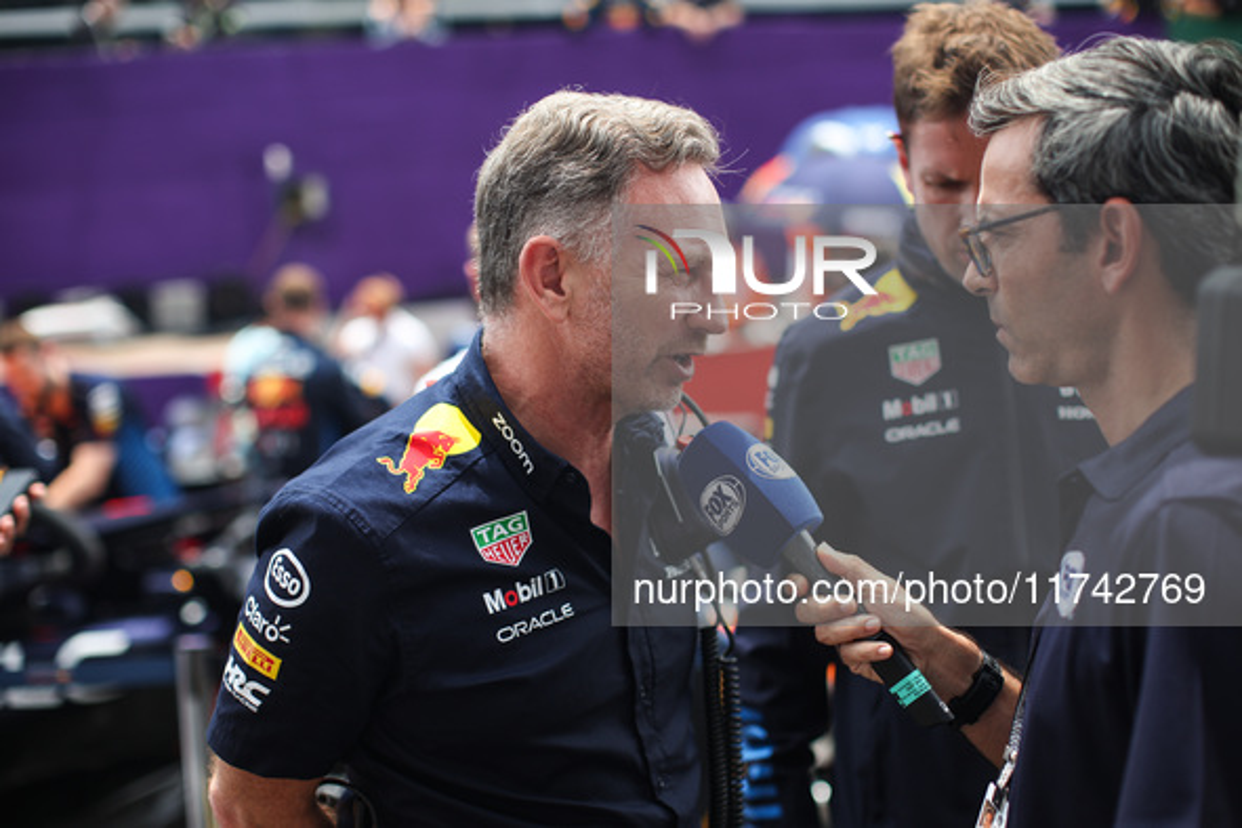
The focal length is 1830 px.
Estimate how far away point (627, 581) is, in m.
1.33
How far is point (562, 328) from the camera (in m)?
1.37
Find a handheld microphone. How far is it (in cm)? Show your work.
Pixel: (766, 530)
Opposite edges: (686, 448), (950, 719)
Apparent size = √((950 − 686)² + (719 − 448)²) = 378 px
True size ≈ 27.2 cm
Distance from the camera = focal length × true size / apparent size = 1830 × 27.2 / 378 = 131.7 cm
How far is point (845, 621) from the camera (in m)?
1.28
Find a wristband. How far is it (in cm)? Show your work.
Pixel: (978, 694)
Opposite edges: (955, 728), (997, 663)
Apparent size = √((997 − 955)² + (728 − 663)²) = 77 px
True size ≈ 5.7 cm
Distance from the camera = focal length × true size / apparent size = 1830 × 5.7 / 77 = 135.5 cm
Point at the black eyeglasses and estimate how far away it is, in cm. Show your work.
Pixel: (988, 225)
Opposite edges: (969, 253), (1058, 204)
Apparent size = √((1058 − 969)² + (253 − 204)²) = 102 px
True size ≈ 6.8 cm
Distance from the camera = focal length × true size / apparent size = 1830 × 6.8 / 102 = 122.0 cm
